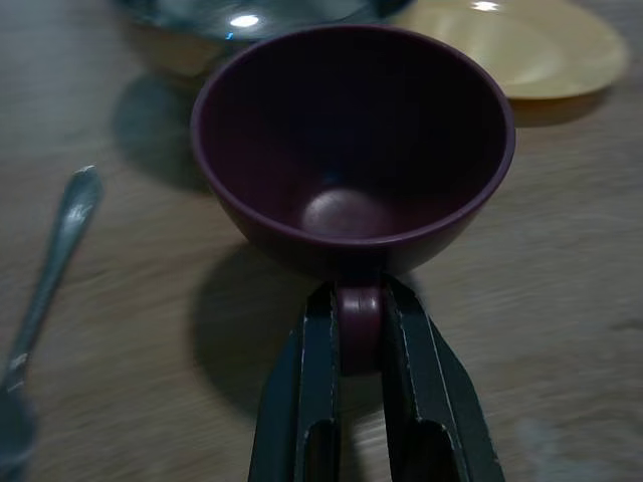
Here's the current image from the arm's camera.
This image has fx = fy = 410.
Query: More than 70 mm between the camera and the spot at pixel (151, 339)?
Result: yes
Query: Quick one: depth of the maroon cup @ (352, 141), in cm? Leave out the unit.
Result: 16.4
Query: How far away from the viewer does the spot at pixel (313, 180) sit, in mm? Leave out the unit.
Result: 171
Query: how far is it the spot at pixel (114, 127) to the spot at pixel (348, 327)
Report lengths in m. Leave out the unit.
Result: 0.229
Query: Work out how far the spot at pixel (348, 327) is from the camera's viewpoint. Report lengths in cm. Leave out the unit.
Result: 9.2
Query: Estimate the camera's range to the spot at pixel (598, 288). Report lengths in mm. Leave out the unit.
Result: 189
